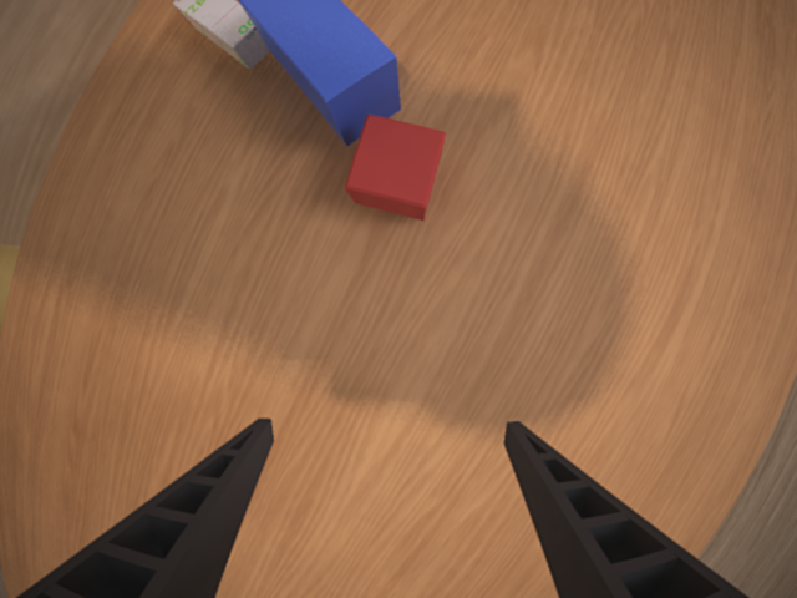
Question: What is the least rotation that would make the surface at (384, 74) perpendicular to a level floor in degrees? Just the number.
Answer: 0

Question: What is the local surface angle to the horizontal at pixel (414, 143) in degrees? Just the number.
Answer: 0

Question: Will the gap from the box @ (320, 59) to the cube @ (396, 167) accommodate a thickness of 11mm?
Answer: Nope.

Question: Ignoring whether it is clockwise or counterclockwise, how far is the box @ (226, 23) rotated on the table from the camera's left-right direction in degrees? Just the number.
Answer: 43

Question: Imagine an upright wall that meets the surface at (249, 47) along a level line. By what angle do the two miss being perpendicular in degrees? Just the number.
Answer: 90

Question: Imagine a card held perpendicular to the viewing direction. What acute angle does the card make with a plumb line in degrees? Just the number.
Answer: 87

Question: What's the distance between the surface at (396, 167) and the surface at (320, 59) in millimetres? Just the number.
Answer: 57

